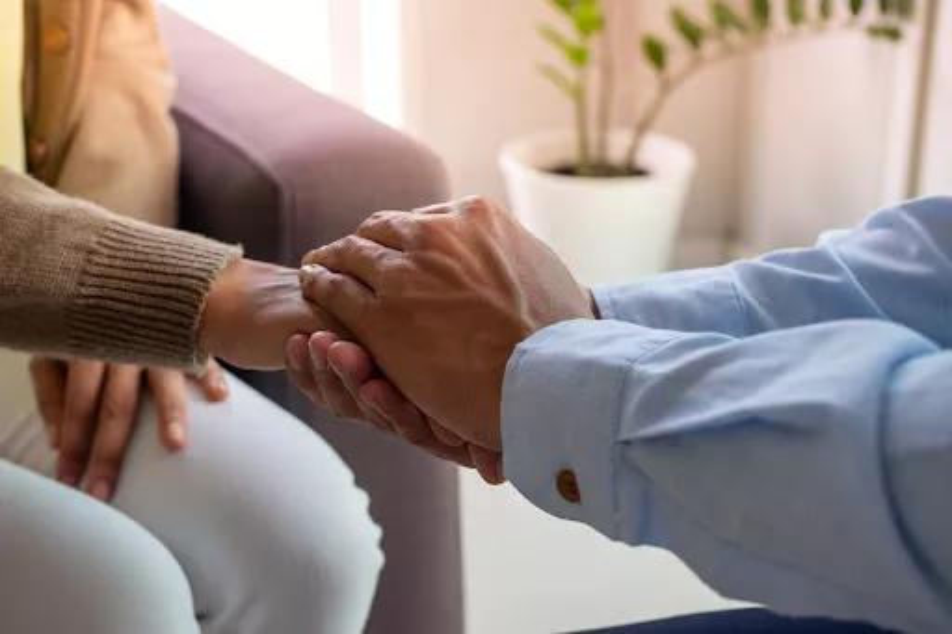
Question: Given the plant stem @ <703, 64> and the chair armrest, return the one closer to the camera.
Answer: chair armrest

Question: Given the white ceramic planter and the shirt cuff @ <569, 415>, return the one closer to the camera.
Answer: shirt cuff

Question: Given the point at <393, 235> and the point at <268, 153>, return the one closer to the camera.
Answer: point at <393, 235>

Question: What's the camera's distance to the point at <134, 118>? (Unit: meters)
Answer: 1.53

